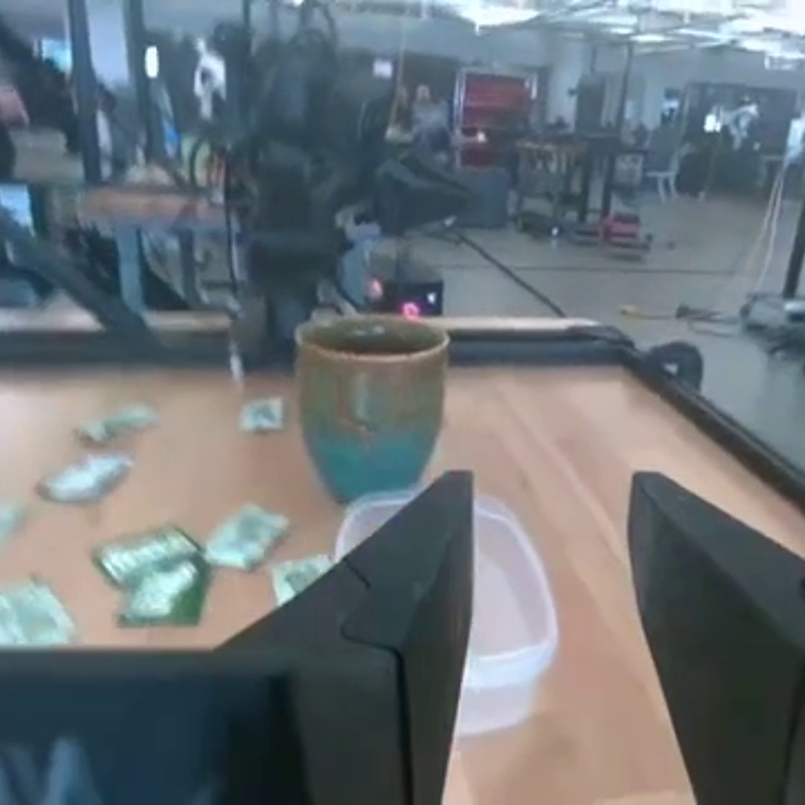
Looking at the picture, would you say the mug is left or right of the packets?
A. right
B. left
A
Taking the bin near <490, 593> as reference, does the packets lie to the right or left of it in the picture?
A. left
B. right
A
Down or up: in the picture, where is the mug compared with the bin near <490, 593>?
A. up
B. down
A
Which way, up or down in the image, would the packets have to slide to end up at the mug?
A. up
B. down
A
